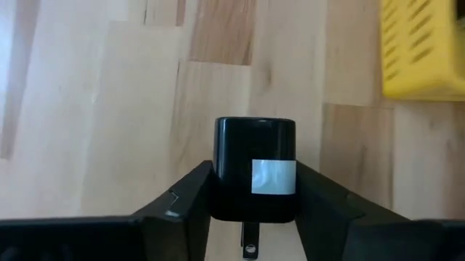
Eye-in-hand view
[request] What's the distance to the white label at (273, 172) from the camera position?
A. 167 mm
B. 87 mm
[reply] B.
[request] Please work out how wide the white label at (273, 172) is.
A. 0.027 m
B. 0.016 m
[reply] B.
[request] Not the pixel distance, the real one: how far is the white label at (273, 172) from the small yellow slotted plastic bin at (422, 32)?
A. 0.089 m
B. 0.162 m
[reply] A.
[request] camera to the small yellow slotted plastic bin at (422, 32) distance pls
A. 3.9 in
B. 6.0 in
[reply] A.
